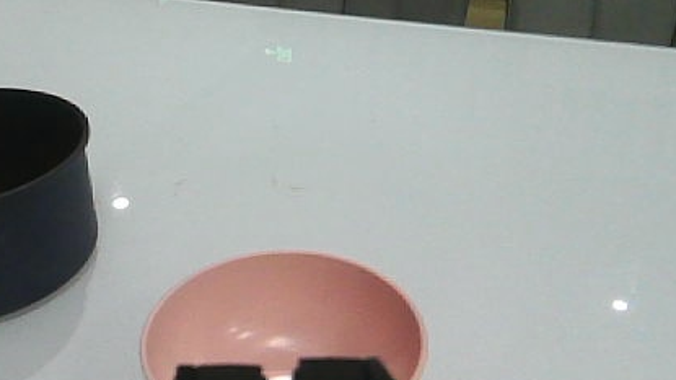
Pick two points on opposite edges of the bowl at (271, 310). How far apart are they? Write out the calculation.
Actual size ≈ 13.2 cm
Edges: (143, 356), (414, 308)
Apparent size = sqrt((414 - 143)^2 + (356 - 308)^2) = 275 px
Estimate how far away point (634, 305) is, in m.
0.478
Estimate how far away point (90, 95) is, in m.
0.775
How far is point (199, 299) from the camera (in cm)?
42.0
